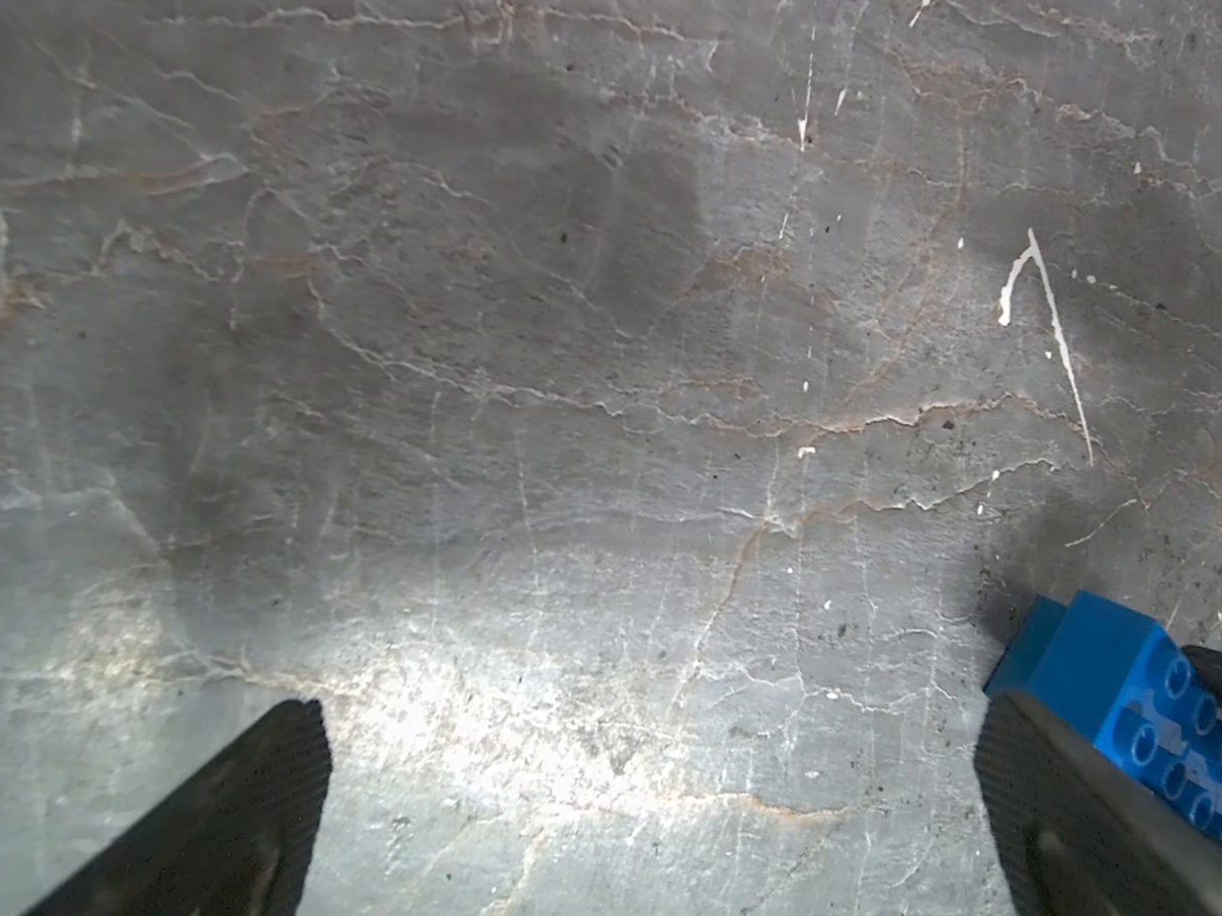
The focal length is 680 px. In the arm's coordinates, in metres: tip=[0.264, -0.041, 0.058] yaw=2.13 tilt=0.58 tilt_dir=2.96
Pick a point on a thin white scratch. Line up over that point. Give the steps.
Thin white scratch: pixel (1035, 256)
Where the gripper would land: (557, 612)
Gap right in the image ≈ 0.131 m
Gap up in the image ≈ 0.070 m
Image right, in the arm's axes = (cos(yaw), sin(yaw)) = (cos(2.13), sin(2.13)) = (-0.531, 0.848)
Image up, in the arm's axes = (-sin(yaw), cos(yaw)) = (-0.848, -0.531)
Move = gap right × image right + gap up × image up = 0.131 × (-0.531, 0.848) + 0.070 × (-0.848, -0.531) = (-0.129, 0.074) m
Goal = tip + move = (0.264, -0.041) + (-0.129, 0.074) = (0.135, 0.033) m
Length of the move = √((-0.129)² + 0.074²) = 0.149 m
Lined up to begin with (within 0.02 m)? 0.149 ≥ 0.02, so no
